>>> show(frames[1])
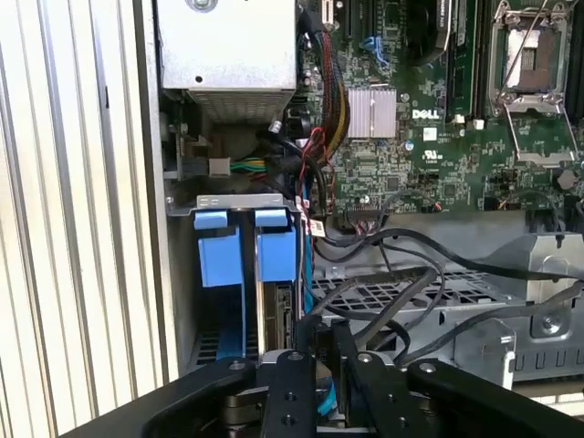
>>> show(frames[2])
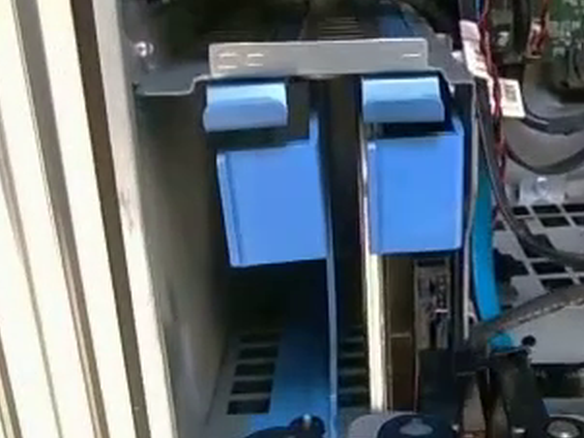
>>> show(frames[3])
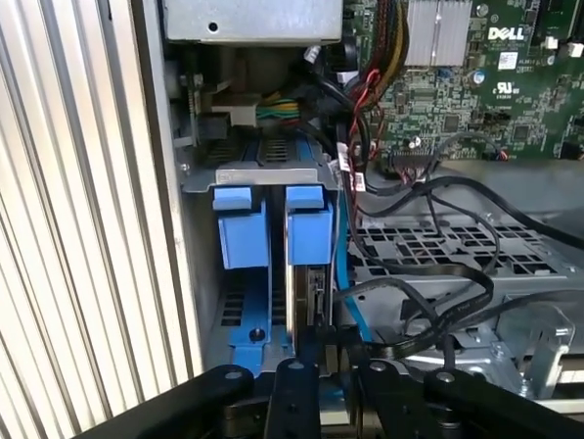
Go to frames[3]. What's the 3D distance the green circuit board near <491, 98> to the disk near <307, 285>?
Looks like 214 mm.
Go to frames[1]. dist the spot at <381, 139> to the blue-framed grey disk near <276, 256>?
About 190 mm, straight-line.
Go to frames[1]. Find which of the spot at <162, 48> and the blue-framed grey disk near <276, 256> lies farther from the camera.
The blue-framed grey disk near <276, 256>, I'd say.
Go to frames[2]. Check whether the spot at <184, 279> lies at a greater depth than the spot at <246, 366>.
No
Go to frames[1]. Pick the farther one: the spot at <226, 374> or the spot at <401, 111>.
It's the spot at <401, 111>.
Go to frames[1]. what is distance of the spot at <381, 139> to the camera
It's roughly 331 mm from the lens.
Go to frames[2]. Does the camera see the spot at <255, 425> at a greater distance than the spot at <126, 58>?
Yes
